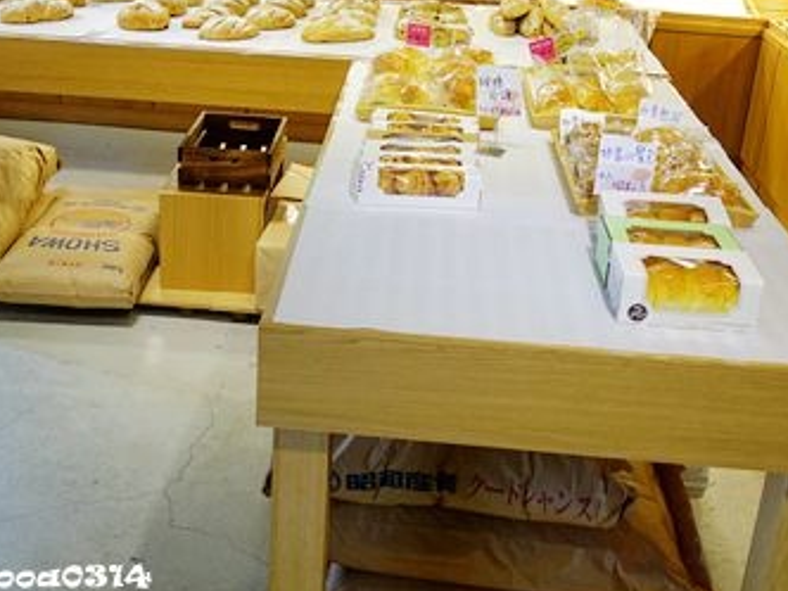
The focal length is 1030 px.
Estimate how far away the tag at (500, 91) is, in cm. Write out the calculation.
Edge pixels: (500, 65), (500, 118)
True span ≈ 10.8 cm
Span in the image = 118 - 65 = 53 px
Distance = focal length × true span / span in the image = 1030 × 10.8 / 53 = 209.9 cm
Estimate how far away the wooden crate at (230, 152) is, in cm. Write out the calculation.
Edge pixels: (177, 152), (285, 152)
True span ≈ 33.4 cm
Span in the image = 285 - 177 = 108 px
Distance = focal length × true span / span in the image = 1030 × 33.4 / 108 = 318.5 cm
